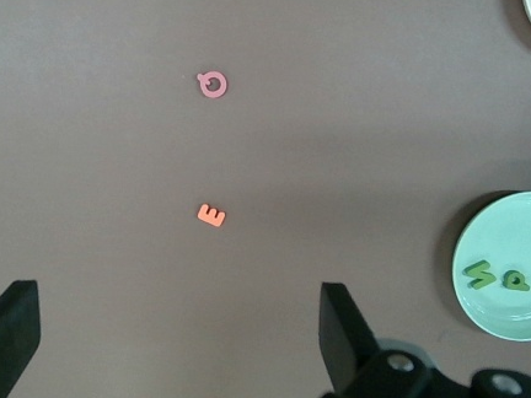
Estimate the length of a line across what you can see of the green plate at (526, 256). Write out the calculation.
True span: about 19.5 cm
Opposite edges: (525, 193), (525, 340)
Span in the image = 340 - 193 = 147 px
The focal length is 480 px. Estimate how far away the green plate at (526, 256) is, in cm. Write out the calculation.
Distance from the camera = focal length * true span / span in the image = 480 * 19.5 / 147 = 63.7 cm
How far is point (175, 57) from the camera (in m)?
0.60
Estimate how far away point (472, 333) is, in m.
0.64
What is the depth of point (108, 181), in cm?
60.9
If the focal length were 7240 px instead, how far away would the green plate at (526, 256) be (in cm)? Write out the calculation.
Distance from the camera = focal length * true span / span in the image = 7240 * 19.5 / 147 = 960.4 cm
